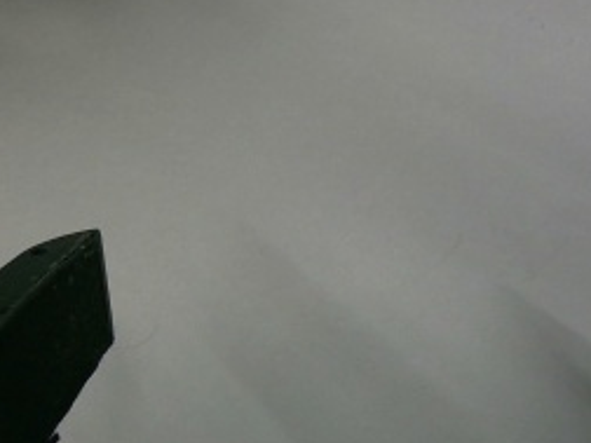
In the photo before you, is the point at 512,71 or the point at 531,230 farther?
the point at 512,71

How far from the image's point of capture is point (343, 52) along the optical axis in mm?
171

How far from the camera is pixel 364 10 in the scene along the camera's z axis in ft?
0.59

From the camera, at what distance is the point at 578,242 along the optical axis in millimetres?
123

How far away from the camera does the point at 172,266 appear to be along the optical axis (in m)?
0.14

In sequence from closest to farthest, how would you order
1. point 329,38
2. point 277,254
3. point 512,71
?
point 277,254
point 512,71
point 329,38

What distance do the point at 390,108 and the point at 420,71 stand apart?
0.02m

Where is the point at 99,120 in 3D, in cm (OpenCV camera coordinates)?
(-6.5, -3.4, 17.1)

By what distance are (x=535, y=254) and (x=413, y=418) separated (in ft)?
0.16

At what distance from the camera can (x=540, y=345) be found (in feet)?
0.37

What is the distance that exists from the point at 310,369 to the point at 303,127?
0.241 ft

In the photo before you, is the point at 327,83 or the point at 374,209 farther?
the point at 327,83

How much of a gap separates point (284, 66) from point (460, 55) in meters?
0.06

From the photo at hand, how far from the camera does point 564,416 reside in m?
0.10

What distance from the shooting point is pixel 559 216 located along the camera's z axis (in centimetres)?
12.8

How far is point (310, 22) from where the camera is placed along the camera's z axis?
0.596 feet

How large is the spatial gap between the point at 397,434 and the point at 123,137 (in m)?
0.12

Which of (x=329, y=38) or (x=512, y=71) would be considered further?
(x=329, y=38)

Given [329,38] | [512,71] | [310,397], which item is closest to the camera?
[310,397]

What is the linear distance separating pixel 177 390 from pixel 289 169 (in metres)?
0.07

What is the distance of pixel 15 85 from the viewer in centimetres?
18.8

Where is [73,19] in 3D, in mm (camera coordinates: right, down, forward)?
(-89, -81, 205)

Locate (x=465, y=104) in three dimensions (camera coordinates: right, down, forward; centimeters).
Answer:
(5.1, -3.5, 15.1)
